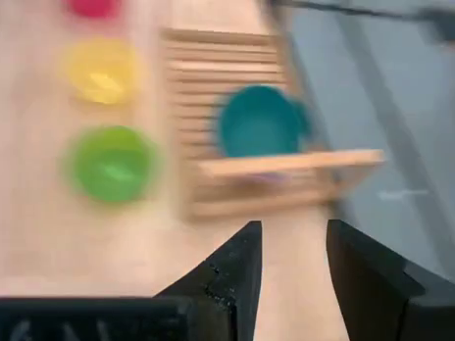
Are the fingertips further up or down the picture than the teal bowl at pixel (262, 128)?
Down

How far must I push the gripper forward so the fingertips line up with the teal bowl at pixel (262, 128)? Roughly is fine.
Around 42 centimetres

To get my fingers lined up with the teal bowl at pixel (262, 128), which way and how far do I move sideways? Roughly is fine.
1 centimetre to the left

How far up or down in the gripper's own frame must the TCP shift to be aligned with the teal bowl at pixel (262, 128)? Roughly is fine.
Down by 5 centimetres

